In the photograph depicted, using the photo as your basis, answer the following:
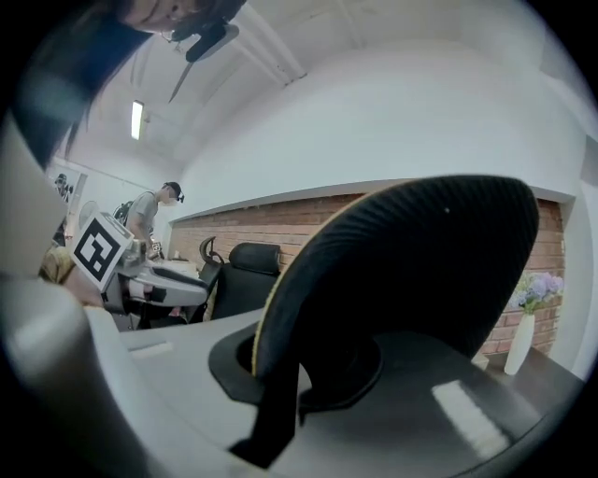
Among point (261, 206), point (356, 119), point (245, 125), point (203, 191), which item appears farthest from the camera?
point (203, 191)

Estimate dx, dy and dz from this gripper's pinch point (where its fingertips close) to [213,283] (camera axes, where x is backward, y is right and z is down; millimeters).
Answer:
(-593, -496, 219)

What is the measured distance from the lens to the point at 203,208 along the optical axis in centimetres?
134.6

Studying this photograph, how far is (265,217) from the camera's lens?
0.948 metres

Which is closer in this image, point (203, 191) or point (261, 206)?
point (261, 206)

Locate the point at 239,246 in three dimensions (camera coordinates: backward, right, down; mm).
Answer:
(-828, -387, 71)

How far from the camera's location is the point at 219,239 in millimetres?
1261

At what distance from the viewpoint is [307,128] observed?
0.702 m

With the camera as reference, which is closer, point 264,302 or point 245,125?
point 264,302

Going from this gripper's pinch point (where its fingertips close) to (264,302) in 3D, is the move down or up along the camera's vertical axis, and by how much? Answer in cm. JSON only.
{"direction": "down", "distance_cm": 28.9}

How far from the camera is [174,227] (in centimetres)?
274.5

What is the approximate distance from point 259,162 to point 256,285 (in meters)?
0.799

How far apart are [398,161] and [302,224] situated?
542mm

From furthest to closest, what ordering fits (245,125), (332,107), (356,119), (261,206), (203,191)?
(203,191) → (245,125) → (261,206) → (332,107) → (356,119)

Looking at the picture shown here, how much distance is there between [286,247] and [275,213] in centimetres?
25.3

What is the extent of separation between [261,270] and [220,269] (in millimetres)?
268

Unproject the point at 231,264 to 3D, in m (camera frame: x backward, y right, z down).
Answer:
(-0.825, -0.448, 0.185)

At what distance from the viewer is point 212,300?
32.28 inches

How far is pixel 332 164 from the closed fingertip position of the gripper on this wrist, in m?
0.611

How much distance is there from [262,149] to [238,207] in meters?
0.481

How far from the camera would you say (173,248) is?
244.5 cm

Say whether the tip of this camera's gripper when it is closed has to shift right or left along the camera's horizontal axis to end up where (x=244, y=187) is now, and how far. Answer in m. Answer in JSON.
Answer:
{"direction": "left", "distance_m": 0.405}

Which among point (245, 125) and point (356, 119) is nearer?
point (356, 119)

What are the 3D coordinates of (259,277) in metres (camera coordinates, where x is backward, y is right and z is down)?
(-0.744, -0.237, 0.235)

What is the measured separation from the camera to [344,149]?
55.3 centimetres

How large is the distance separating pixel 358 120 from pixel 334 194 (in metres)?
0.384

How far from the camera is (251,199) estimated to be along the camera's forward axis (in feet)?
2.809
